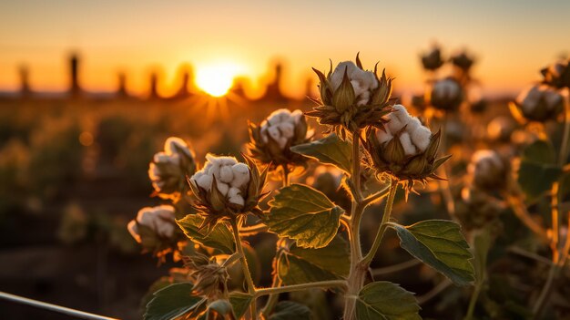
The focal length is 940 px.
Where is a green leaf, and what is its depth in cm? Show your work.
Pixel: (439, 248)
Edge pixels: (391, 223), (473, 272)
Span in the image = √((473 - 391)² + (272 - 223)²) = 96 px
Actual span ≈ 6.8 cm
Distance from the camera = focal length × actual span / span in the image = 940 × 6.8 / 96 = 66.6 cm
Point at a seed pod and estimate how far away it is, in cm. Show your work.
Pixel: (352, 98)
Edge pixels: (306, 113), (391, 90)
Span in the image = √((391 - 306)² + (113 - 90)²) = 88 px
Actual span ≈ 6.0 cm
Distance from the camera = focal length × actual span / span in the image = 940 × 6.0 / 88 = 64.1 cm
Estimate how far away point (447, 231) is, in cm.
67.0
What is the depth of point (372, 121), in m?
0.64
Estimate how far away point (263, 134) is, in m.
0.75
